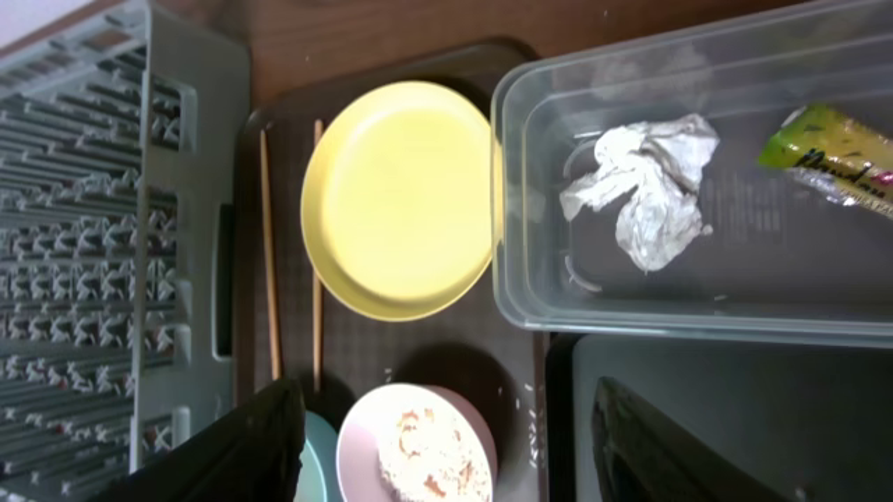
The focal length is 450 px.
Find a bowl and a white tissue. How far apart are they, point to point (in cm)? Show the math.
Bowl: pixel (377, 412), depth: about 33.7 cm
White tissue: pixel (652, 155), depth: about 26.6 cm
Difference across the image: about 24.7 cm
Depth difference = 33.7 - 26.6 = 7.1 cm
Straight-line distance = sqrt(difference across the image^2 + depth difference^2) = sqrt(24.7^2 + 7.1^2) = 25.7 cm
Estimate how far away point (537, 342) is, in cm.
31.5
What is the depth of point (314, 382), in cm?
39.5
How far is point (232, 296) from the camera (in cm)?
43.1
